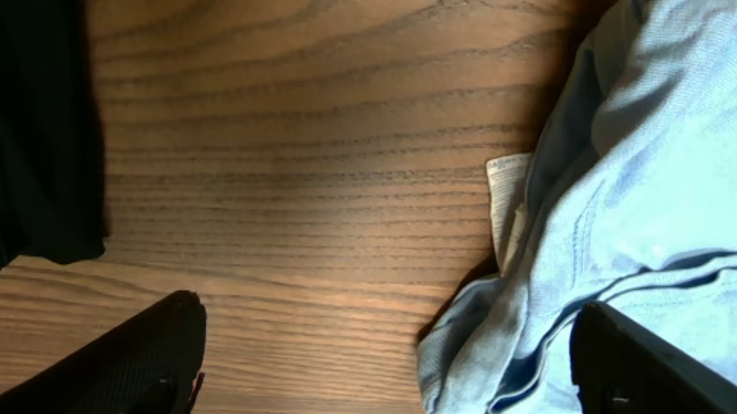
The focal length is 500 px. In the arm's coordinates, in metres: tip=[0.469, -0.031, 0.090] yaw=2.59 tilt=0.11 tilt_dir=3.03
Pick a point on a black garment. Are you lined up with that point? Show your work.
Black garment: pixel (2, 142)
Going straight down, the gripper lands at: (364, 133)
Offset right in the picture ≈ -0.110 m
Offset up in the picture ≈ 0.010 m
Picture right, in the arm's axes = (cos(yaw), sin(yaw)) = (cos(2.59), sin(2.59)) = (-0.852, 0.524)
Picture up, in the arm's axes = (-sin(yaw), cos(yaw)) = (-0.524, -0.852)
Move = offset right · picture right + offset up · picture up = -0.110 · (-0.852, 0.524) + 0.010 · (-0.524, -0.852) = (0.088, -0.066) m
Goal = tip + move = (0.469, -0.031) + (0.088, -0.066) = (0.557, -0.097) m
Length of the move = √(0.088² + (-0.066)²) = 0.110 m
Lined up (within 0.02 m)? 0.110 ≥ 0.02, so no
